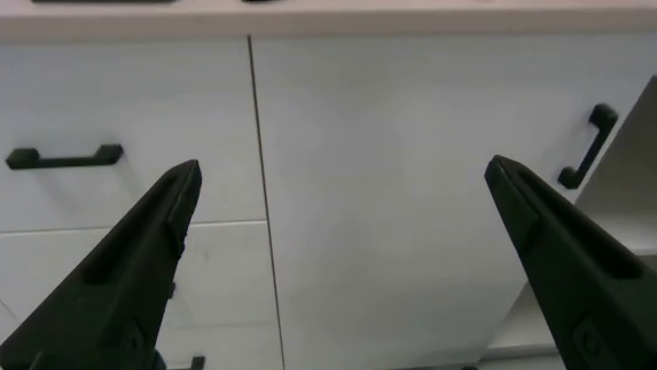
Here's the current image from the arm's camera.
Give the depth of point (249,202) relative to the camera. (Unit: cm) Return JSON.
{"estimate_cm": 41}

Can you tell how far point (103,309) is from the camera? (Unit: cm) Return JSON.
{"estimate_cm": 7}

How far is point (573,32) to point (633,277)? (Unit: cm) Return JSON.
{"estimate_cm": 33}

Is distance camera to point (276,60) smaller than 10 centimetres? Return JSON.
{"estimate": false}

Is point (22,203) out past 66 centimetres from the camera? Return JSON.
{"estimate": false}

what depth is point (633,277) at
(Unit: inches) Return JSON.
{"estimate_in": 3}

